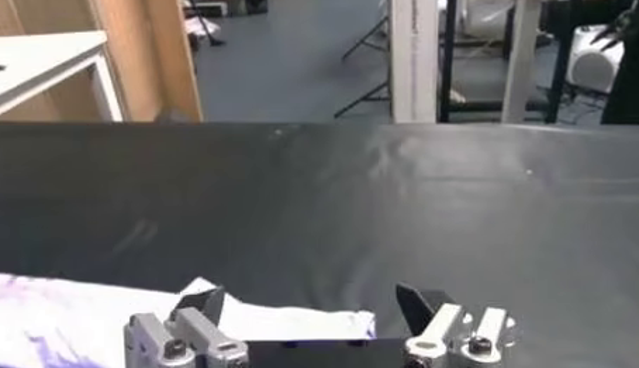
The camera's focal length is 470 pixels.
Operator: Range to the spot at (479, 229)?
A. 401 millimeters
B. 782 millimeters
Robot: A.
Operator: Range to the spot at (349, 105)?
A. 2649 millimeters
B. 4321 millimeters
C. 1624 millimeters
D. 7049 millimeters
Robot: A.
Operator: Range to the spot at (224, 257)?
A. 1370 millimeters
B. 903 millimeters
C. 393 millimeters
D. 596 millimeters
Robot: C.
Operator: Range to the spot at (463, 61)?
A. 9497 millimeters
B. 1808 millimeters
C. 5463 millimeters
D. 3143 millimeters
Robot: D.
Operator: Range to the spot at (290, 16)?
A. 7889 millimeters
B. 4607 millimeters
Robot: B.
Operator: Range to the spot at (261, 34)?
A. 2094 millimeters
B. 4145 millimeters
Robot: B.
